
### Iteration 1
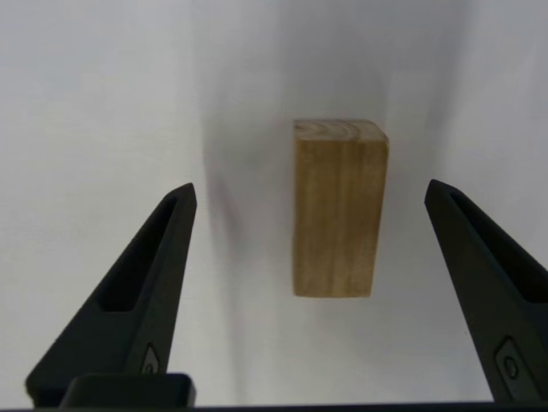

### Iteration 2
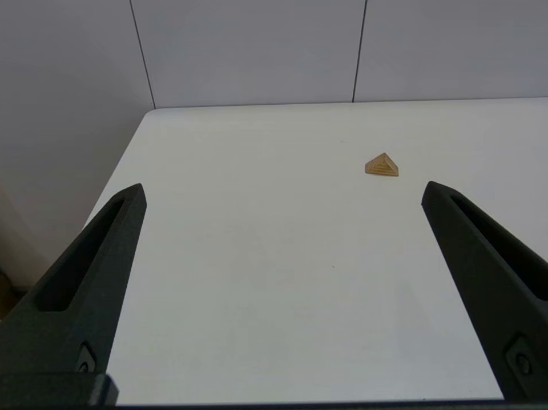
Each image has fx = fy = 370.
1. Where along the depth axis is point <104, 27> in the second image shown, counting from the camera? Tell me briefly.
Estimated at 62.7 centimetres.
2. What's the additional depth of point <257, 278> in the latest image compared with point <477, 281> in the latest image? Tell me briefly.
Just about 30.8 centimetres.
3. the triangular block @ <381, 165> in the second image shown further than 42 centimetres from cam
Yes
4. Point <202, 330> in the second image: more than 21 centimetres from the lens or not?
Yes
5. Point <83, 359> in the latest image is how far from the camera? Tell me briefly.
It's roughly 7.0 centimetres from the lens.
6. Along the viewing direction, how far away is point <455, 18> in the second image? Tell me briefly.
63.5 centimetres.
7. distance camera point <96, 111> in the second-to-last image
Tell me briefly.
Looks like 13.4 centimetres.
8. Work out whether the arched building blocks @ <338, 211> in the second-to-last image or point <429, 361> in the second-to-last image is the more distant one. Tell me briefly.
The farther one is point <429, 361> in the second-to-last image.
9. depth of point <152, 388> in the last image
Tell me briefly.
Close to 30.8 centimetres.
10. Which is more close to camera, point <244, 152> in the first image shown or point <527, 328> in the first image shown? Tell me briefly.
Point <527, 328> in the first image shown, I think.
